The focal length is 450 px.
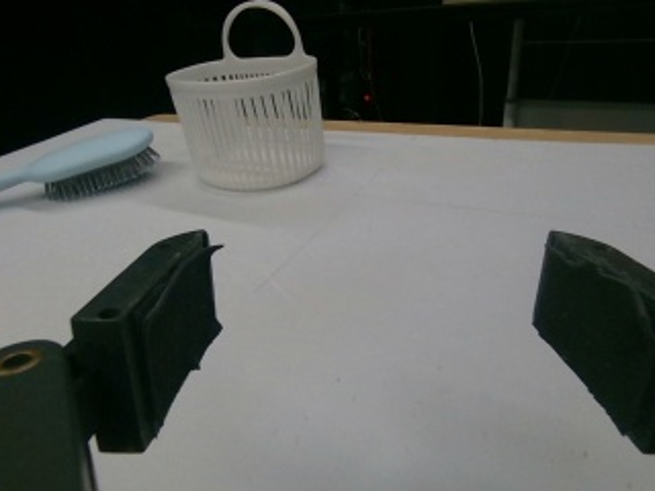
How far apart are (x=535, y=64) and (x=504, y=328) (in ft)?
4.908

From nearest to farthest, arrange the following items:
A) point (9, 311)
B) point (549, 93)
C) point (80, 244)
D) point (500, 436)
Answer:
point (500, 436) → point (9, 311) → point (80, 244) → point (549, 93)

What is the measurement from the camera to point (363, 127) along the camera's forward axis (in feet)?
1.894

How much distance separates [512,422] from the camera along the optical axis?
170mm

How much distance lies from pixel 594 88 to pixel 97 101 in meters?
1.532

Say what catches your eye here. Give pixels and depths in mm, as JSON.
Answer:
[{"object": "basket", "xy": [248, 113], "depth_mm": 345}]

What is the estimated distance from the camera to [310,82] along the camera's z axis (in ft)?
1.178

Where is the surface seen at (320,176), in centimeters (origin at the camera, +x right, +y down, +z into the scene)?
(-0.6, -6.1, 39.9)

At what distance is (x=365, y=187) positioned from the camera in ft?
1.218

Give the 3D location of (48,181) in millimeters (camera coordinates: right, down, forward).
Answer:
(-252, -58, 405)

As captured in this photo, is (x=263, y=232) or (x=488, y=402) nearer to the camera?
(x=488, y=402)

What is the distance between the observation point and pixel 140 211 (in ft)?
1.253

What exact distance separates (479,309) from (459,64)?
1501 mm

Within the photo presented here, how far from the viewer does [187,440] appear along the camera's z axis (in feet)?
0.591

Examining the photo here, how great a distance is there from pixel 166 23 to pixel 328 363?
1.496 metres

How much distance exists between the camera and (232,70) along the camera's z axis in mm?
433

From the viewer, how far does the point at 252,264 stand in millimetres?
288

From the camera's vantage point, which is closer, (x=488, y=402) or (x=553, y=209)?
(x=488, y=402)
